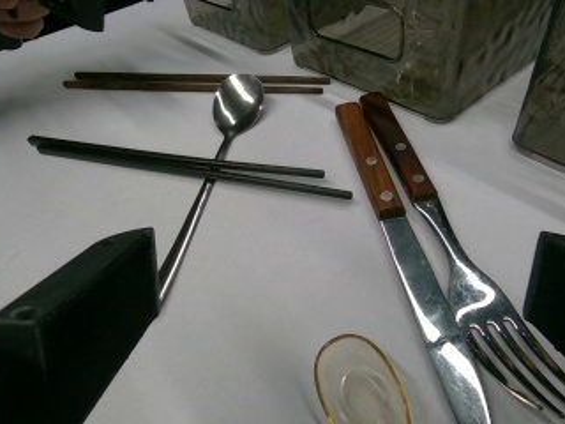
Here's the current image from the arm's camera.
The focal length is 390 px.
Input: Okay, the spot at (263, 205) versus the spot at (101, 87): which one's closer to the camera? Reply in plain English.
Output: It's the spot at (263, 205).
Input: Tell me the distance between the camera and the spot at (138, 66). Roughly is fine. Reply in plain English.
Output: It's roughly 15in from the lens.
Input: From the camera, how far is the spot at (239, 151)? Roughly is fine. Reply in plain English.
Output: 10in, roughly.
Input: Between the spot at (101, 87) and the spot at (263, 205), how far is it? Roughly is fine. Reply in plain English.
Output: Estimated: 9in.
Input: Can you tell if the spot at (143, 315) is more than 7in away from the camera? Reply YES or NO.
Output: NO
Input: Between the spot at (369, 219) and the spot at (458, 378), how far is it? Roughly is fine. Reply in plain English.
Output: 3in
